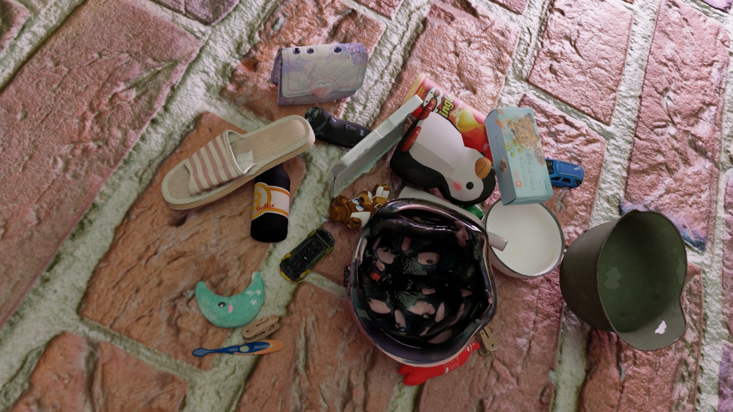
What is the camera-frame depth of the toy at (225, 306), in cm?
80.6
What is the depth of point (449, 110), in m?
0.963
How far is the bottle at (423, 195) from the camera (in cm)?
89.9
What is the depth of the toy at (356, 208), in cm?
90.0
